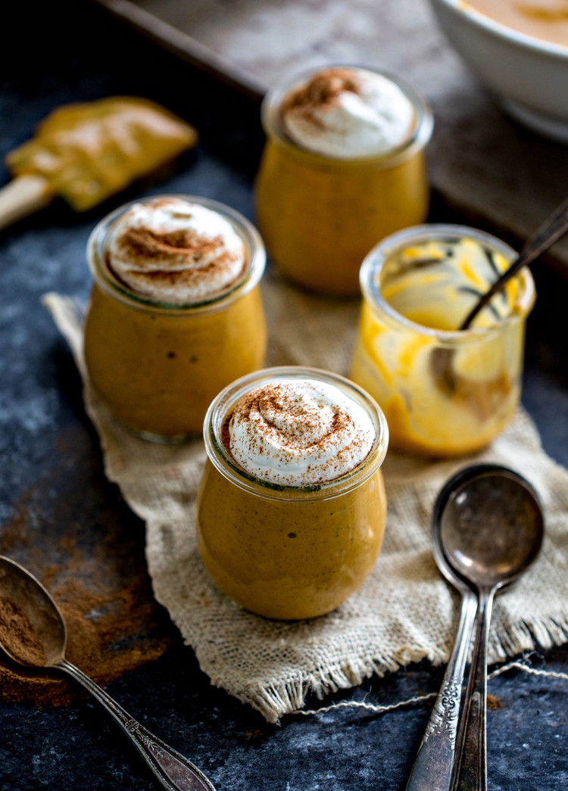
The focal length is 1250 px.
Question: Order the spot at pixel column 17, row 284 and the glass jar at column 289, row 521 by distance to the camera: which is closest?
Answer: the glass jar at column 289, row 521

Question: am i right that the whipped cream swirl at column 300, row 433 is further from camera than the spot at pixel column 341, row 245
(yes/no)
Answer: no

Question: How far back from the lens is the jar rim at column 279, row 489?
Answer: 46.2 cm

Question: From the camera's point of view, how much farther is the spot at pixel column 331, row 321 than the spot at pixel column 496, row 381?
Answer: 8.7 cm

